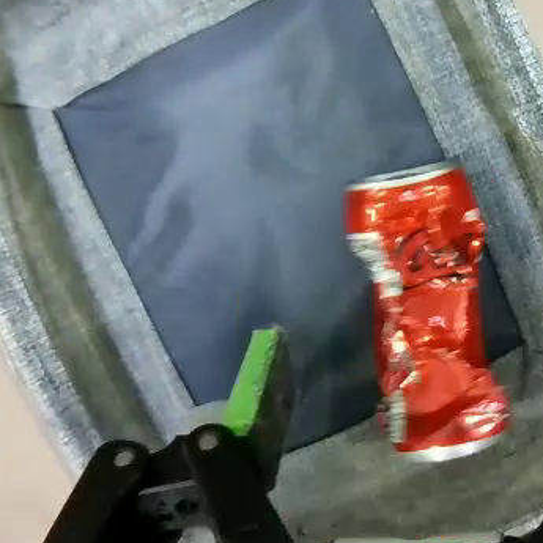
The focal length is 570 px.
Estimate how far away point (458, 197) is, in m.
0.22
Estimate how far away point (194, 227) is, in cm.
26.1
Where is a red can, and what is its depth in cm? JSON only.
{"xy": [425, 309], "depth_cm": 21.9}
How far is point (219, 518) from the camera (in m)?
0.08
